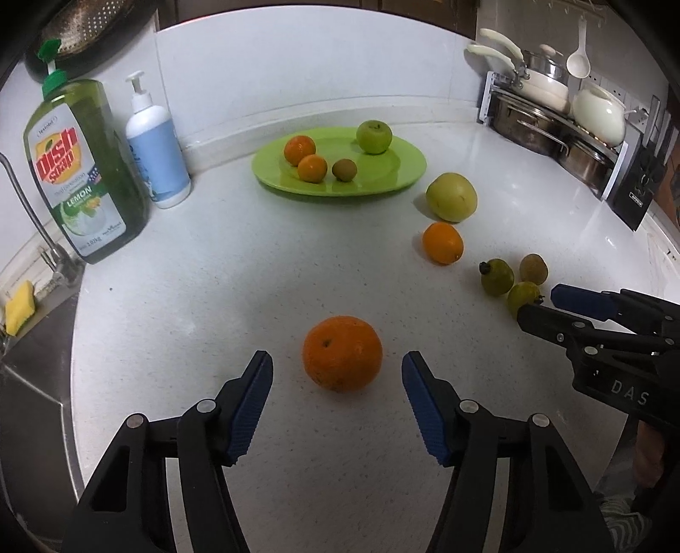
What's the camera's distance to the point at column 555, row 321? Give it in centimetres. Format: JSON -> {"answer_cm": 10.7}
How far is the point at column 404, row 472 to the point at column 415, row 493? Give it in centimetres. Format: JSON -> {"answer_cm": 1.5}
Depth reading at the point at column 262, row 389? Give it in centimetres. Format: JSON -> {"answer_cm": 9.8}
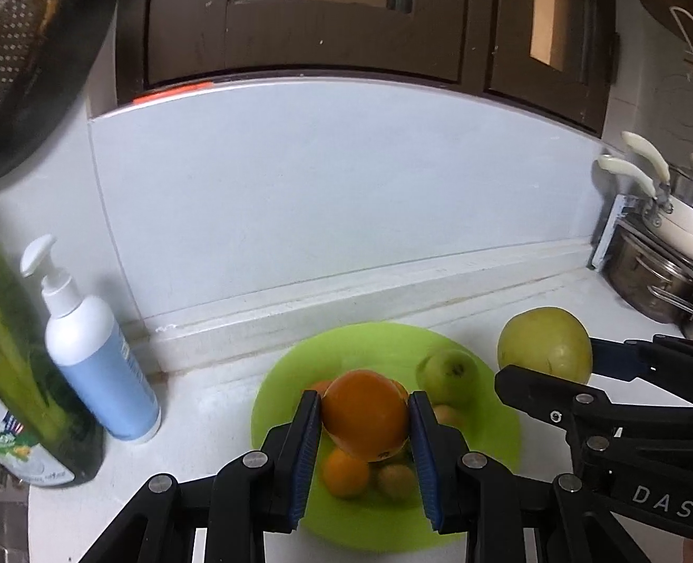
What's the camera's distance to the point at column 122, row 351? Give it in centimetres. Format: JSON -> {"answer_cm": 19.0}
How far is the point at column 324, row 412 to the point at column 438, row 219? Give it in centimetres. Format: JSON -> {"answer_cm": 28.0}
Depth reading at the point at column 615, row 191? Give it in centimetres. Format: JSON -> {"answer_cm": 45.6}
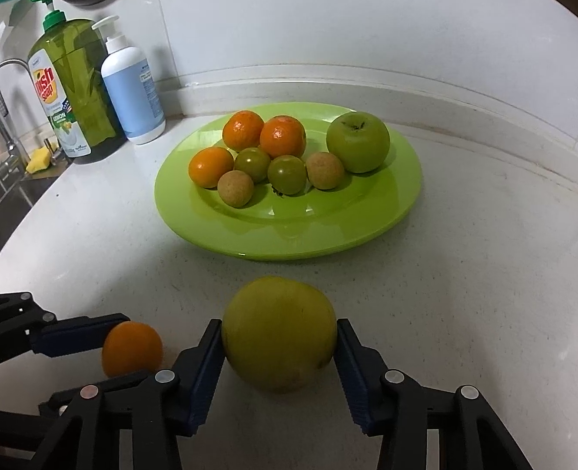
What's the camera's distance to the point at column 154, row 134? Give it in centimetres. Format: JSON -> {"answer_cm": 30.4}
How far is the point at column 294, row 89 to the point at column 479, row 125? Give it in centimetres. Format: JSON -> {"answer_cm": 23.2}
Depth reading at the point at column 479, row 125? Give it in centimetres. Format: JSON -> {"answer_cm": 24.7}
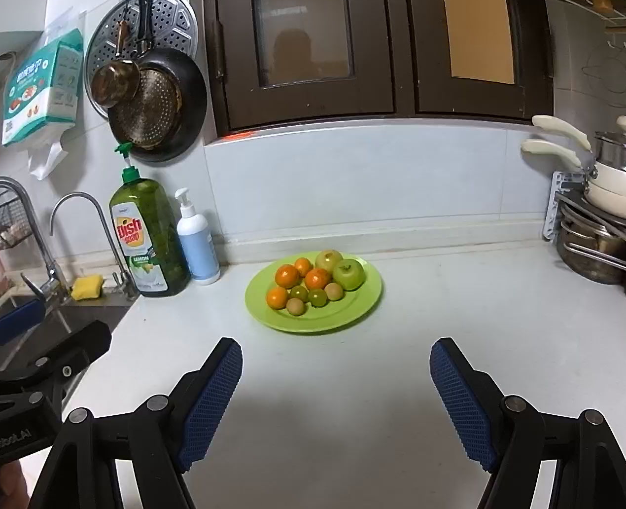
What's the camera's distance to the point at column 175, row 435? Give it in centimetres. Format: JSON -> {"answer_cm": 6.8}
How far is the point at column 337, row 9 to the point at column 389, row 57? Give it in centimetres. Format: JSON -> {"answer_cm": 14.9}
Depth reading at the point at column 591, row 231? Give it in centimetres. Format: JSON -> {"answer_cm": 37.3}
